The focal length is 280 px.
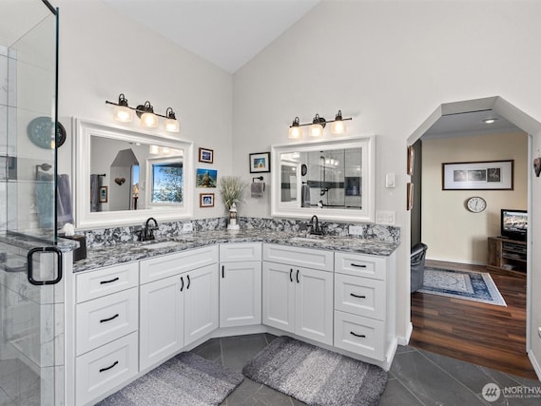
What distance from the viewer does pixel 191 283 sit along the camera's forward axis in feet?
7.62

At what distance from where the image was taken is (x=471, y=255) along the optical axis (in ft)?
17.5

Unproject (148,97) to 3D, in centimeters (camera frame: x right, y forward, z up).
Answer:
(-113, 259, 98)

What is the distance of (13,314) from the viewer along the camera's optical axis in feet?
4.78

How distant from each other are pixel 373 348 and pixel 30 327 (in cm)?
220

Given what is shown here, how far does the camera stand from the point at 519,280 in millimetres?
4399

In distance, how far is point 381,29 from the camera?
2614mm

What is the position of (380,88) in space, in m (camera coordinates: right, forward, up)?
(1.02, 2.61, 1.05)

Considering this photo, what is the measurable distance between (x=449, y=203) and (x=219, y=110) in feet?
15.5

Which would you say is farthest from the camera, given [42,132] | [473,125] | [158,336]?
[473,125]

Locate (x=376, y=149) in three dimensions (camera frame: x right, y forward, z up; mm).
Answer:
(981, 2637, 496)

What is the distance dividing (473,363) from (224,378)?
194cm

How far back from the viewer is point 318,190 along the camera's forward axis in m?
3.01

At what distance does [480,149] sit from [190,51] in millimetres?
5294

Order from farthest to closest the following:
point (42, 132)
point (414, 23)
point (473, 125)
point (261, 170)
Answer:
point (473, 125)
point (261, 170)
point (414, 23)
point (42, 132)

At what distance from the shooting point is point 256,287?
2.65 m

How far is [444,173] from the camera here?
5.51m

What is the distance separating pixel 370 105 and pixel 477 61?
32.6 inches

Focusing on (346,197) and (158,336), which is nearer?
(158,336)

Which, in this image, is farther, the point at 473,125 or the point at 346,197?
the point at 473,125

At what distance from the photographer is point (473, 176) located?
5312mm

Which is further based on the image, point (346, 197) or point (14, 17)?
point (346, 197)

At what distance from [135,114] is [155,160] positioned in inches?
17.1
